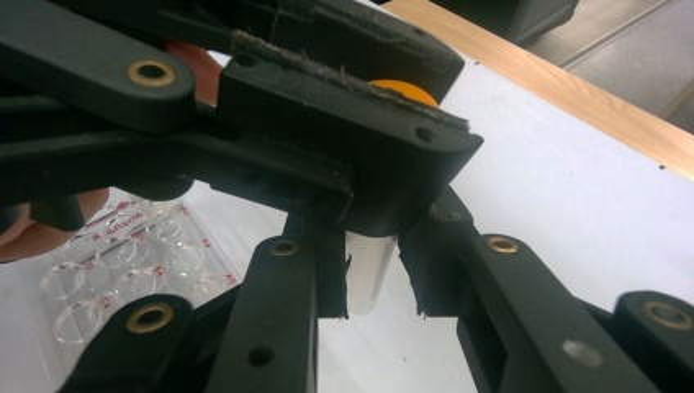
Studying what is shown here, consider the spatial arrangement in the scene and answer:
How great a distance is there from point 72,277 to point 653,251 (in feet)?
1.318

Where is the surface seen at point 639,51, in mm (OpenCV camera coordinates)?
(1436, -712, 1735)

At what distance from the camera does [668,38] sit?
1.816 m

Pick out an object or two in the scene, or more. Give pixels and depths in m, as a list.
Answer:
- tube [367, 275]: 0.102 m

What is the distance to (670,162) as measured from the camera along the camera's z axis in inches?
13.26

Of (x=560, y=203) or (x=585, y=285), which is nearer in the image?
(x=585, y=285)

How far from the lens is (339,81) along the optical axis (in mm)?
72

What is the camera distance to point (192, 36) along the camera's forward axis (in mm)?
88

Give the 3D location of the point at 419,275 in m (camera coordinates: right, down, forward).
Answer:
(0.017, 0.019, 0.084)

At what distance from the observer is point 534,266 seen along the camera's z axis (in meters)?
0.067

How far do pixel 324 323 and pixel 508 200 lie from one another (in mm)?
171

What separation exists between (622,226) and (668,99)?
69.11 inches

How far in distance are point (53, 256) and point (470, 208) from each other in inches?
11.73

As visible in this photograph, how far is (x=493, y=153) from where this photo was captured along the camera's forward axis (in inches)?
12.25

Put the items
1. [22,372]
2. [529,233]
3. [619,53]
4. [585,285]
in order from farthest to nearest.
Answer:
[619,53]
[529,233]
[585,285]
[22,372]

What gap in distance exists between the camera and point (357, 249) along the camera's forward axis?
3.81 inches

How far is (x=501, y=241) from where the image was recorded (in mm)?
75

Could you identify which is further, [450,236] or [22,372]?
[22,372]
